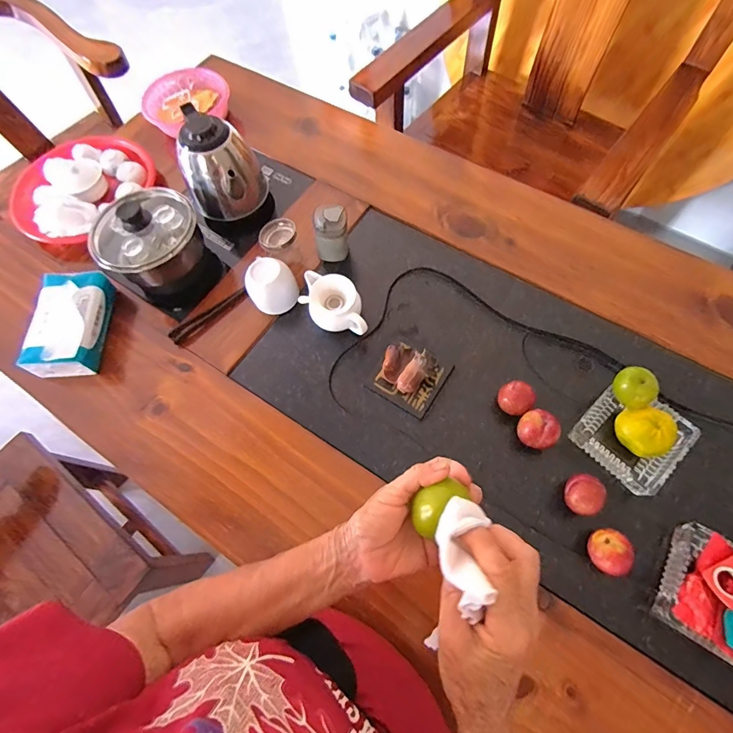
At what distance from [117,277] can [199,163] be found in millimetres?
228

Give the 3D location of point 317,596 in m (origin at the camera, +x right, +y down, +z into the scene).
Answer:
(-0.039, 0.188, 0.335)

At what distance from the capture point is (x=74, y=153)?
0.809 meters

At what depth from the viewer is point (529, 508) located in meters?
0.525

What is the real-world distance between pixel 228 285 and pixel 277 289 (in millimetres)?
106

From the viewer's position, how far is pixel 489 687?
10.07 inches

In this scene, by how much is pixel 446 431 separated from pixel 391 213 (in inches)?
16.18

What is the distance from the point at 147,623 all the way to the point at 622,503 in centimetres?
55.9

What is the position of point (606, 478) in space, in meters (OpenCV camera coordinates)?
(0.334, 0.155, 0.548)

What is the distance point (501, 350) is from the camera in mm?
629

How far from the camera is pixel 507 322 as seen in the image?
64.2cm

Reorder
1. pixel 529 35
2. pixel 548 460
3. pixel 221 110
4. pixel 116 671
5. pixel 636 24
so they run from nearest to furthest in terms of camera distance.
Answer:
pixel 116 671 < pixel 548 460 < pixel 221 110 < pixel 636 24 < pixel 529 35

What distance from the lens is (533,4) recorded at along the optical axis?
3.934 feet

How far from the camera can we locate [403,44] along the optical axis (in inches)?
41.50

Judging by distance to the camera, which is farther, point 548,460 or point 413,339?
point 413,339

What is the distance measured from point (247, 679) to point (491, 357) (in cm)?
50.0

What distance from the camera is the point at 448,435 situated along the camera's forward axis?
0.579 meters

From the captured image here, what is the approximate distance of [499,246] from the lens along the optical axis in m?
0.692

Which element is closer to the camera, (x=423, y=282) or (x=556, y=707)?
(x=556, y=707)

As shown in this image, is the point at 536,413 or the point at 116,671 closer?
the point at 116,671

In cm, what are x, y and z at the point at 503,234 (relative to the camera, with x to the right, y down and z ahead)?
(24.2, -23.2, 69.8)

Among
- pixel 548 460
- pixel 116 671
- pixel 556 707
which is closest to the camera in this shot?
pixel 116 671

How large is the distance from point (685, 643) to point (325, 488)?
45.7cm
